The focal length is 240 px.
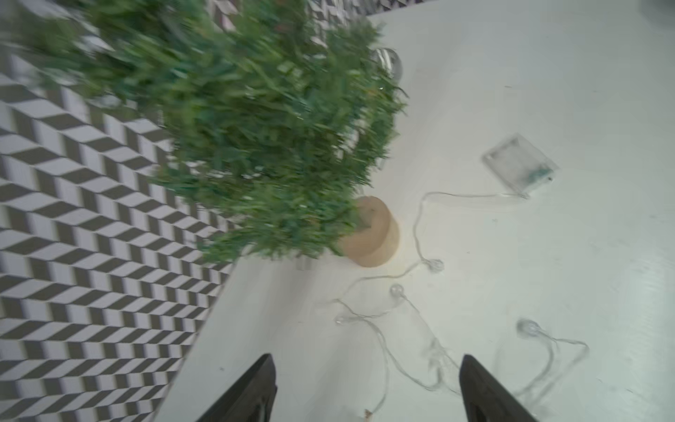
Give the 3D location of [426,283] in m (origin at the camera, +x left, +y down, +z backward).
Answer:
(-0.103, 0.081, -0.327)

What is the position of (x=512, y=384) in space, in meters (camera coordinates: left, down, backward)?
(-0.172, 0.164, -0.254)

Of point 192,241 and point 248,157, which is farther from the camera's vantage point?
point 192,241

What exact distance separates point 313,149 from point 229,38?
0.08m

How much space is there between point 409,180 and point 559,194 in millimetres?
194

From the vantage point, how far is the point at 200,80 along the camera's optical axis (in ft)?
0.45

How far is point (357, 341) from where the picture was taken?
1.105 ft

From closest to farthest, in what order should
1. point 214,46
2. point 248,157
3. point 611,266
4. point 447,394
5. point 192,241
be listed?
point 447,394 < point 214,46 < point 248,157 < point 611,266 < point 192,241

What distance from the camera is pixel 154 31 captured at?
128 mm

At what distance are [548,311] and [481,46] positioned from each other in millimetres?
434

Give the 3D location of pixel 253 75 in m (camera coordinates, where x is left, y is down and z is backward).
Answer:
(0.057, -0.078, -0.136)

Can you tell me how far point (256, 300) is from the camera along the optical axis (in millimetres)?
447

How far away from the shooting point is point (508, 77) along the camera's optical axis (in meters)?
0.39

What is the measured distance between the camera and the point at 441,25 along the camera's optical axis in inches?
19.80

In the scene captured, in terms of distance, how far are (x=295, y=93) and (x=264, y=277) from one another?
0.38 meters

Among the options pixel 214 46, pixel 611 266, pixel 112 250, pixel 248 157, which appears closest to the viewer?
pixel 214 46

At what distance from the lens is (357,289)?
14.41 inches

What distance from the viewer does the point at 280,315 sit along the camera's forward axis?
0.41 m

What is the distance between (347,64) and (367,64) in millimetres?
16

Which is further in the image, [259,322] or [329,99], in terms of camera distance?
[259,322]

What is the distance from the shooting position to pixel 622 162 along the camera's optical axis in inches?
11.11

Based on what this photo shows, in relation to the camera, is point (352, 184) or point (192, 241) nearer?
point (352, 184)

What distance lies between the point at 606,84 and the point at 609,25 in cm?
10.6
